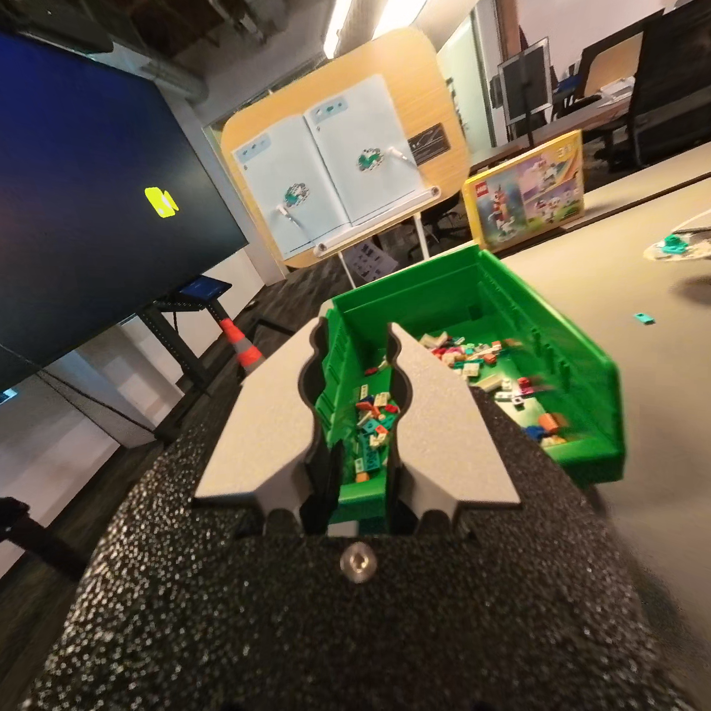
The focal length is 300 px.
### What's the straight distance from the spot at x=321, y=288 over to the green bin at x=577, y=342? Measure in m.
3.777

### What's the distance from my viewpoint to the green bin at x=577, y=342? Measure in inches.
7.1

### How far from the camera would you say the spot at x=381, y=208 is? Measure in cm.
46.5

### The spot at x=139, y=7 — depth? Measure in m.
2.879

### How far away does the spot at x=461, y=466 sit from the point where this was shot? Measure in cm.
7.0

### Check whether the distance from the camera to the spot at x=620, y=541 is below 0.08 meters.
no

